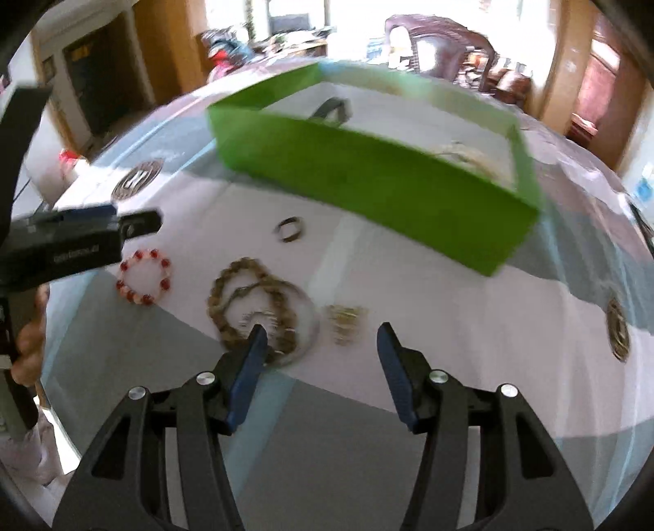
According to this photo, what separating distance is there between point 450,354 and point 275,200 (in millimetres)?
177

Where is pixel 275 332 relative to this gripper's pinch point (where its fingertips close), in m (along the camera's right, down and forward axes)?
(-0.030, 0.004, 0.016)

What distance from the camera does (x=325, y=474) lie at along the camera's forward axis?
0.10 m

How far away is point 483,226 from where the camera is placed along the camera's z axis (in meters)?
0.13

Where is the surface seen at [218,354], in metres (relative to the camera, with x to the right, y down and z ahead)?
(-0.064, 0.054, 0.136)

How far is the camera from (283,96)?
0.835 feet

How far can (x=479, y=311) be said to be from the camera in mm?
147

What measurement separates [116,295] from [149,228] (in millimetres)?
71

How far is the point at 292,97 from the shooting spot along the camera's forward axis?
0.883ft

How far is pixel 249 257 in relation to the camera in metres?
0.17

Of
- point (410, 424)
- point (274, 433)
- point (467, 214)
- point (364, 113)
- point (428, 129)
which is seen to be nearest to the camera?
point (410, 424)

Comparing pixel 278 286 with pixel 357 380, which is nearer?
pixel 357 380

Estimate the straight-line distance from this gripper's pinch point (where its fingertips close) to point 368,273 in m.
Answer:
0.06

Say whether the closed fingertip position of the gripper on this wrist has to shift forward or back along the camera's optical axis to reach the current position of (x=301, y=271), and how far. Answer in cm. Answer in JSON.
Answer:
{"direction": "forward", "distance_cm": 3.9}

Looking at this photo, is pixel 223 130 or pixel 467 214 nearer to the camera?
pixel 467 214

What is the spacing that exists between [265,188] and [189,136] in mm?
204

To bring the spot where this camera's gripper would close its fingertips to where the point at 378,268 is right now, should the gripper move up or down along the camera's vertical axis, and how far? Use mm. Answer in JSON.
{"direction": "up", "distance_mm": 35}

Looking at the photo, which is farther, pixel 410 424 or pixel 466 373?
pixel 466 373

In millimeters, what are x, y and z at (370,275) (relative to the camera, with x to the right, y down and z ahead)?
(31, 7, 165)

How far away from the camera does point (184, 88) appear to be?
7.542 ft

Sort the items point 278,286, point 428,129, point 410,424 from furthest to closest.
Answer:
point 428,129 > point 278,286 > point 410,424

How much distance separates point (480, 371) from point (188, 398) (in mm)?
156

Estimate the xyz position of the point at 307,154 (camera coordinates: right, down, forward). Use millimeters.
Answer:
(-12, -80, 169)

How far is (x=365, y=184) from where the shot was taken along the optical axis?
165mm

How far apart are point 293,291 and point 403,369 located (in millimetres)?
94

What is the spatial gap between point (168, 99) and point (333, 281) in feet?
13.47

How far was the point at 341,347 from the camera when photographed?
0.14 metres
